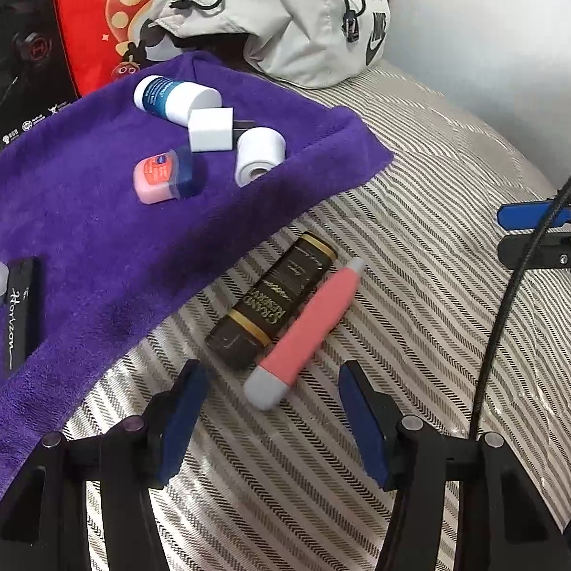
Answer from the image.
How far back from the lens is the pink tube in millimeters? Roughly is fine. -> 123
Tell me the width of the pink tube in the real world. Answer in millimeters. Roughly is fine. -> 15
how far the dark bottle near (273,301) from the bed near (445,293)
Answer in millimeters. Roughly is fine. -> 102
